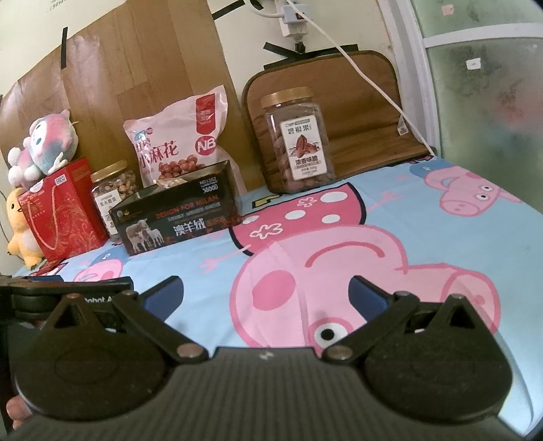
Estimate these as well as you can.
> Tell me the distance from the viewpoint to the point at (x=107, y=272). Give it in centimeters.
around 34.1 centimeters
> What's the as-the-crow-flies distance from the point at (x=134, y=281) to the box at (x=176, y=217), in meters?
around 0.116 meters
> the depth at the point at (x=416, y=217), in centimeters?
around 25.5 centimeters
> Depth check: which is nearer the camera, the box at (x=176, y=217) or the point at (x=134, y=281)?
the point at (x=134, y=281)
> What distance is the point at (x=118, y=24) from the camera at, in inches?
around 15.3 inches
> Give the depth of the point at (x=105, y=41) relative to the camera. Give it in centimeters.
around 40.2 centimeters
